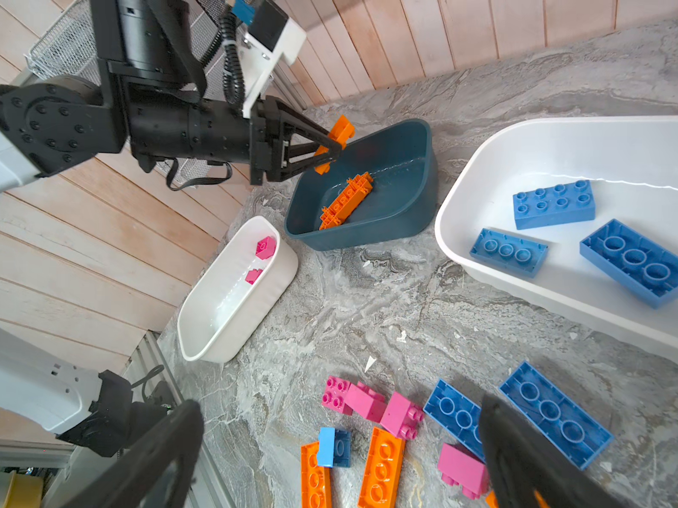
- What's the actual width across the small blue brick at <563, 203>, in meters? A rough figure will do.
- 0.04 m
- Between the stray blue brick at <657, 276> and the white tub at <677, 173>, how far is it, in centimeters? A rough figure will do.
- 9 cm
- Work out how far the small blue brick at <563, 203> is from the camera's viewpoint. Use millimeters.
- 275 mm
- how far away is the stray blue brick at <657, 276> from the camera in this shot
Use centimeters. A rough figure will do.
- 22 cm
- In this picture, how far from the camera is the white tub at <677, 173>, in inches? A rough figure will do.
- 9 in
